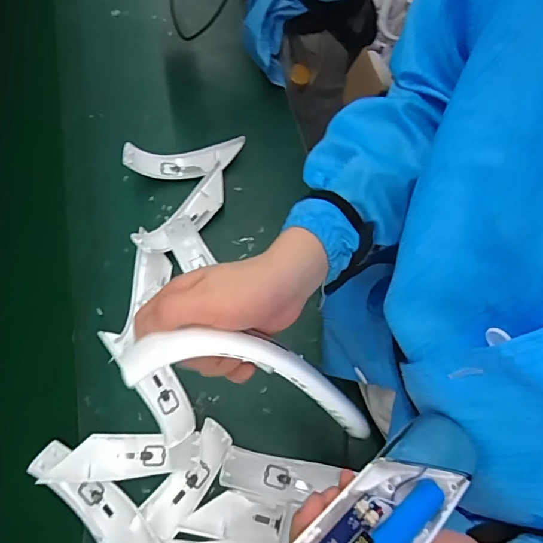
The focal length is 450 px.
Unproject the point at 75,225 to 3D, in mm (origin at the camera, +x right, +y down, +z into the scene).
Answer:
(-348, -82, 805)

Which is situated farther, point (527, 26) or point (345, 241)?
point (345, 241)

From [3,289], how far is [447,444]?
2.521 ft

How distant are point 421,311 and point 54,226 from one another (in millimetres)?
694

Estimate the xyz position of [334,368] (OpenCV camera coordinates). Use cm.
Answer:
(7.2, 11.1, 52.0)

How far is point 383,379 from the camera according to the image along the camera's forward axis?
43.1 cm

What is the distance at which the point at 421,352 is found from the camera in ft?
1.06

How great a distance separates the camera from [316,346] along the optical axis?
0.62 meters

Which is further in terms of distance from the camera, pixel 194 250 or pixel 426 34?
pixel 194 250

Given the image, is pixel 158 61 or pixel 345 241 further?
pixel 158 61

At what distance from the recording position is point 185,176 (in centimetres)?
72.5

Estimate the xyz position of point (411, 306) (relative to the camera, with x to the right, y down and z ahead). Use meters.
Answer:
(0.098, 0.025, 0.318)

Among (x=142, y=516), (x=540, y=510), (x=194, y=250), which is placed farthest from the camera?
(x=194, y=250)

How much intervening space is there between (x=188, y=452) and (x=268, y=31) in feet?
2.17

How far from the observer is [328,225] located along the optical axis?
0.32 metres

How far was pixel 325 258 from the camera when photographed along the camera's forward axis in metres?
0.32

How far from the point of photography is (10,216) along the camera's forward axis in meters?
0.78

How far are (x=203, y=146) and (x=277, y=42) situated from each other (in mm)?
234

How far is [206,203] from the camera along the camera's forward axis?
692 millimetres

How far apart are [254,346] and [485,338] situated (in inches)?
5.83

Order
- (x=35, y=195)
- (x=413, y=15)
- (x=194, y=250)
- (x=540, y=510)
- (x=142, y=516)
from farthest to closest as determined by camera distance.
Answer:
(x=35, y=195) > (x=194, y=250) > (x=142, y=516) > (x=413, y=15) > (x=540, y=510)

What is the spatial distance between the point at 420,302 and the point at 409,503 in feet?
0.42

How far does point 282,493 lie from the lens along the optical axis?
1.742ft
